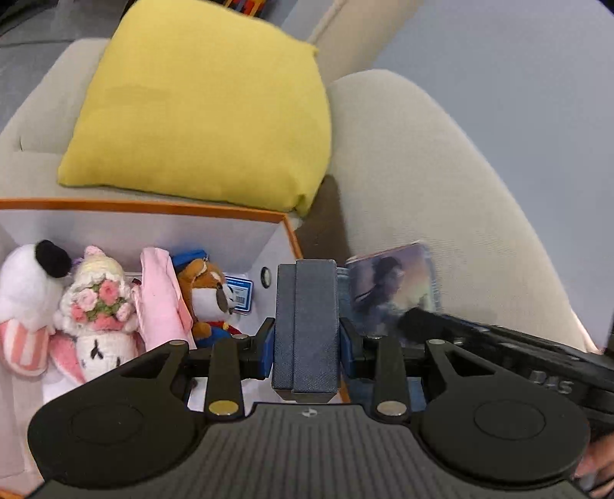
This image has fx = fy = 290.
- Please tell me the depth of the point at x=306, y=323 as seen from the camera. In meters, please.
- 0.136 m.
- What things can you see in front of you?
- Soft toys, a cushion, a sofa, an open container, a dark block-shaped object, gripper parts
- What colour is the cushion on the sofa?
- Yellow
- What distance is there between the point at x=306, y=323 and the spot at pixel x=306, y=65 (meters)?
- 0.480 m.
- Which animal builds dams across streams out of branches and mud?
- The beaver
- What's the camera's distance to the spot at pixel x=306, y=65 (meters)?
- 0.429 m.
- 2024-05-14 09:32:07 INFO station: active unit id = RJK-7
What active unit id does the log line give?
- The active unit id is RJK-7.
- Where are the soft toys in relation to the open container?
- The soft toys are inside the open container.
- Which is the more distant of the spot at pixel x=360, y=38 and the spot at pixel x=329, y=349?
- The spot at pixel x=360, y=38.
